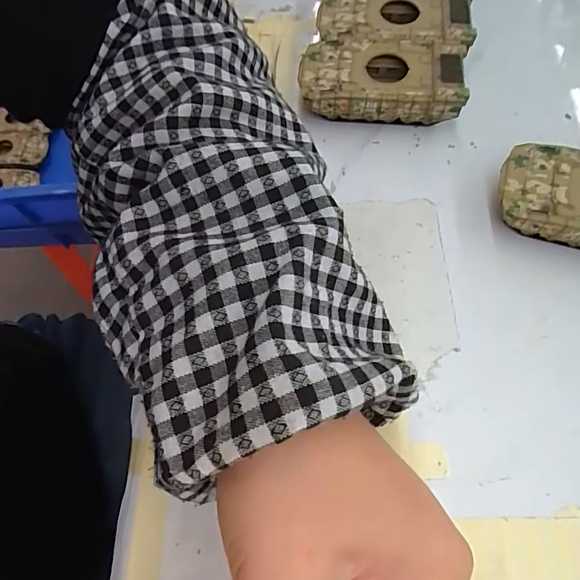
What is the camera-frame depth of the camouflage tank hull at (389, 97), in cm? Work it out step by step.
Edge pixels: (298, 80), (469, 89)
Real span across the line of sight: about 10.6 cm
Apparent span = sqrt((469 - 298)^2 + (89 - 80)^2) = 171 px
Focal length: about 420 px
Distance = focal length * real span / apparent span = 420 * 10.6 / 171 = 26.0 cm
